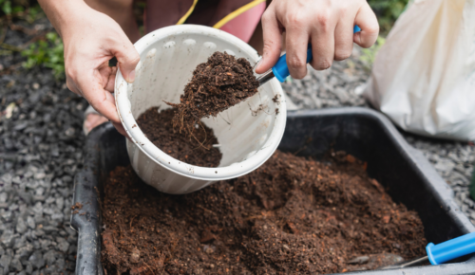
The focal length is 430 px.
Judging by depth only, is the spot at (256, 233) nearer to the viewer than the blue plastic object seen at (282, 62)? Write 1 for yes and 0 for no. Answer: 0
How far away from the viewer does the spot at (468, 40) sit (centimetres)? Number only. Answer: 54.1
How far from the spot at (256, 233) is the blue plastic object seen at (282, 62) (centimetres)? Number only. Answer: 17.9
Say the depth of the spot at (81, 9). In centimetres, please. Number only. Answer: 37.7
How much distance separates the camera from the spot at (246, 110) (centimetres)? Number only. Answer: 46.0
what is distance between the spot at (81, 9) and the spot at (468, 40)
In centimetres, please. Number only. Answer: 46.3
